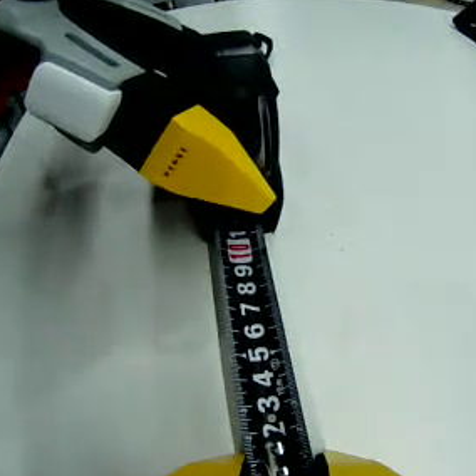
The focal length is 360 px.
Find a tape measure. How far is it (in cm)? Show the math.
Position in the image: (260, 379)
Edge pixels: (225, 365), (287, 351)
Apparent span = sqrt((287 - 225)^2 + (365 - 351)^2) = 64 px
True span: about 2.4 cm
Distance from the camera = focal length * true span / apparent span = 360 * 2.4 / 64 = 13.5 cm
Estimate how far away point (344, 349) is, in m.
0.145
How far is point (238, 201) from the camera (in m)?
0.129
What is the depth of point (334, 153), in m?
0.206
